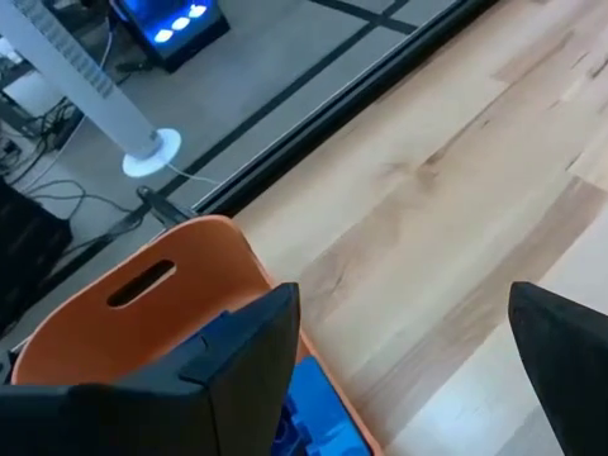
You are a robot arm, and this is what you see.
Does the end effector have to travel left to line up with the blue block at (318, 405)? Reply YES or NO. YES
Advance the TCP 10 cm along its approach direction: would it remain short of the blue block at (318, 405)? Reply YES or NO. NO
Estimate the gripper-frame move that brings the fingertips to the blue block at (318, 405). left by 3.4 cm, down by 9.4 cm, forward by 6.4 cm
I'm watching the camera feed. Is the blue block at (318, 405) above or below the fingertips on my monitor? below
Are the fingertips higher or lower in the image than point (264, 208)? lower
